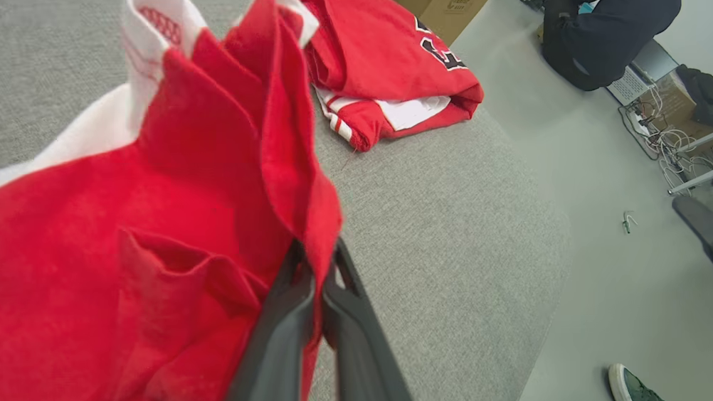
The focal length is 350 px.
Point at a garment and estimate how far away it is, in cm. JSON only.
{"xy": [609, 33], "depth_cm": 138.0}
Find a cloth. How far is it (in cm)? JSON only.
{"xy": [59, 292], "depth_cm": 13.7}
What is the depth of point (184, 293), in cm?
13.7
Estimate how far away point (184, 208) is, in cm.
16.1
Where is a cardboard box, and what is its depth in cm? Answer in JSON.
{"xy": [445, 3], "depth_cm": 89.9}
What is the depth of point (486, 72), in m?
1.309
